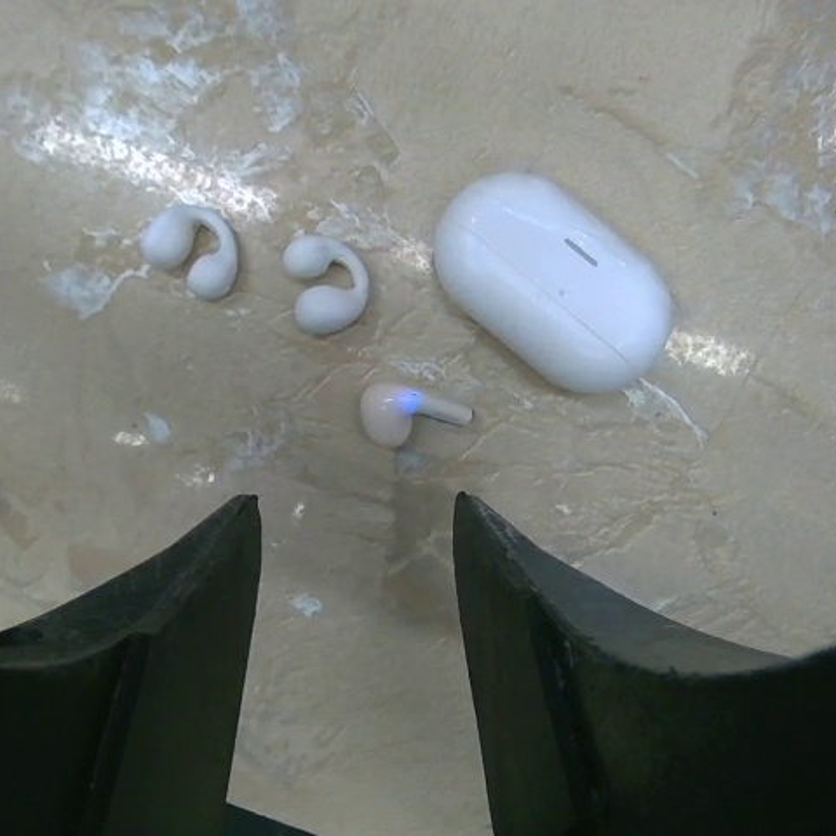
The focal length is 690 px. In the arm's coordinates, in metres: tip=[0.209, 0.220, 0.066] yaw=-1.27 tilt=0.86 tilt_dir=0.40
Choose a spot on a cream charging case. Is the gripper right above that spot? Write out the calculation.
Cream charging case: pixel (539, 270)
Going straight down, the gripper lands at: (375, 484)
Offset right in the picture ≈ 0.043 m
Offset up in the picture ≈ 0.057 m
Picture right, in the arm's axes = (cos(yaw), sin(yaw)) = (cos(-1.27), sin(-1.27)) = (0.296, -0.955)
Picture up, in the arm's axes = (-sin(yaw), cos(yaw)) = (0.955, 0.296)
Move = offset right × picture right + offset up × picture up = 0.043 × (0.296, -0.955) + 0.057 × (0.955, 0.296) = (0.067, -0.024) m
New position = tip + move = (0.209, 0.220) + (0.067, -0.024) = (0.276, 0.196) m
Distance to move = √(0.067² + (-0.024)²) = 0.071 m
Lined up (within 0.02 m)? 0.071 ≥ 0.02, so no
